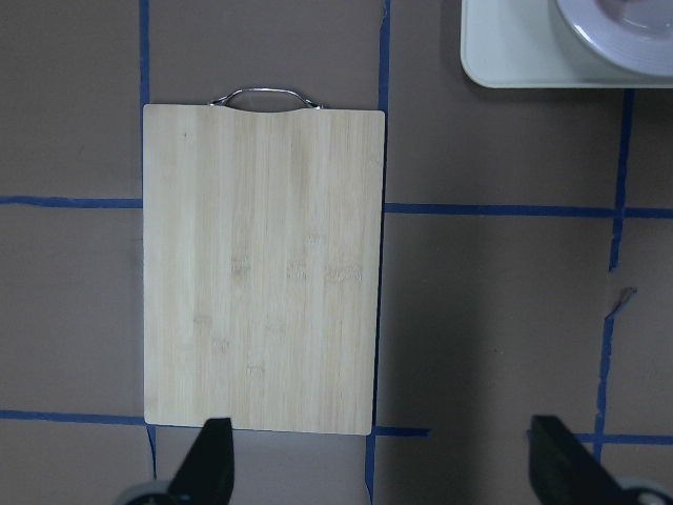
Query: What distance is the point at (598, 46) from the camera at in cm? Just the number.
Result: 46.2
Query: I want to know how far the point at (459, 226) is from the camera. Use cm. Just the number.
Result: 49.4
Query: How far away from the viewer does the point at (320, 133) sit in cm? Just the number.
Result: 48.3
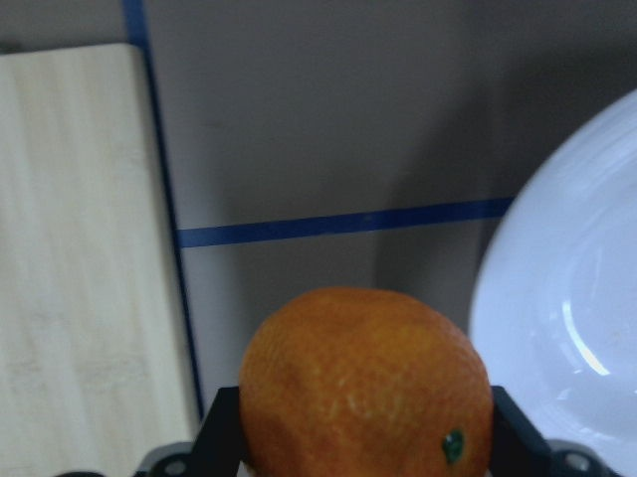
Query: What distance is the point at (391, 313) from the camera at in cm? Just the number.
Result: 13.0
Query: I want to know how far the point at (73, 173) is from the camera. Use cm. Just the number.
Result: 22.3
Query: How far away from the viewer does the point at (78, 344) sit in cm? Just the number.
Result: 24.5
